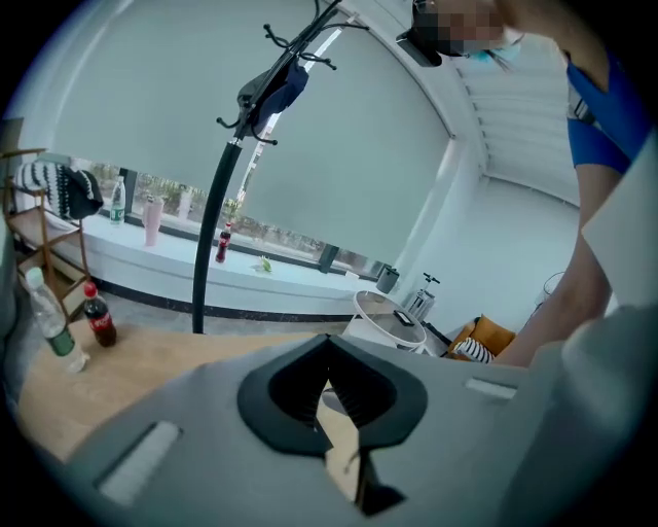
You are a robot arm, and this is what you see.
what depth is the point at (450,217) at
Reply in plain English.
=> The photo places the point at (450,217) at a depth of 1.67 metres.
For this image, determine the depth of the point at (460,288). Reply in plain English.
=> The scene depth at the point at (460,288) is 1.97 metres.
How long would a straight line from the point at (316,199) to the point at (429,257) be? Reply in plain English.
=> The distance of the point at (316,199) from the point at (429,257) is about 1.61 metres.
Depth of the point at (429,257) minus depth of the point at (444,183)? Reply in plain English.
=> The depth of the point at (429,257) minus the depth of the point at (444,183) comes out to 0.34 metres.
What depth would a depth sensor at the camera report for the point at (316,199)? Reply in plain English.
=> The point at (316,199) has a depth from the camera of 1.03 metres.
